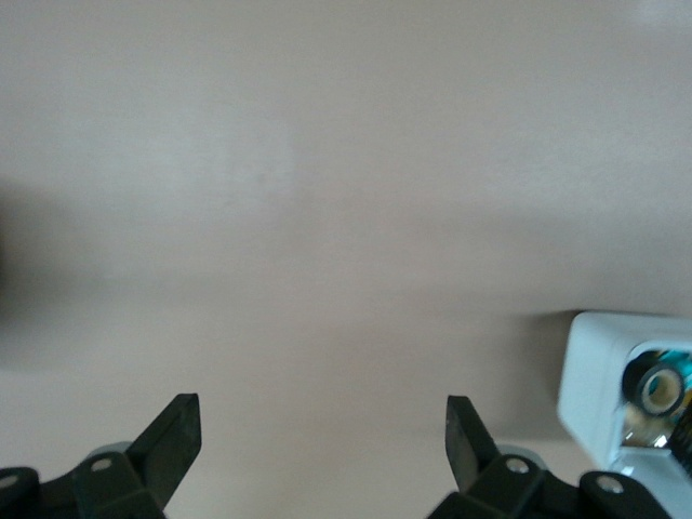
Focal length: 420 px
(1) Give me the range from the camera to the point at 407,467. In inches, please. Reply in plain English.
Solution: 21.0 inches from the camera.
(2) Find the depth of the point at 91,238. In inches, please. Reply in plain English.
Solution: About 19.5 inches.
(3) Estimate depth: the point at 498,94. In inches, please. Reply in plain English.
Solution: The camera is 17.9 inches from the point at 498,94.
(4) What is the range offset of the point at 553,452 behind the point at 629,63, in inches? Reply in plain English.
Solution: Roughly 3.1 inches farther from the camera.
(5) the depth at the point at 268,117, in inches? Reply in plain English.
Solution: 18.3 inches from the camera.
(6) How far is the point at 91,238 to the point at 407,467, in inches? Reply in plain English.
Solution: Just about 18.9 inches.
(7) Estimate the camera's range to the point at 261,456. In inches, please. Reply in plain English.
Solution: I'd say 21.2 inches.
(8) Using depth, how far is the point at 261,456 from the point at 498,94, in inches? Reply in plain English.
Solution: I get 20.5 inches.
